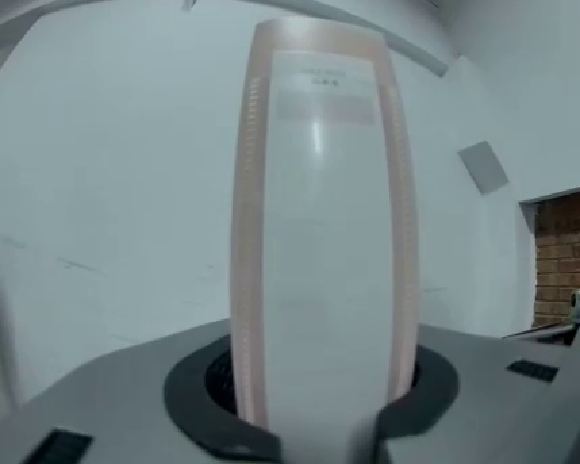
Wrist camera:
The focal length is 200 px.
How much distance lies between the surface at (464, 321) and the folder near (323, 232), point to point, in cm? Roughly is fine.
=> They're about 92 cm apart.
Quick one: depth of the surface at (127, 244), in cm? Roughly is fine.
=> 41 cm or so.
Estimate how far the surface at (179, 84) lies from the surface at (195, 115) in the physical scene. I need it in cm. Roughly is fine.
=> It's about 13 cm.
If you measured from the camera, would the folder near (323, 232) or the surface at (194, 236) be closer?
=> The folder near (323, 232) is nearer.
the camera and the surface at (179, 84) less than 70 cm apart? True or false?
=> True
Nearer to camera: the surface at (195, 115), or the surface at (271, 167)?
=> It's the surface at (271, 167).
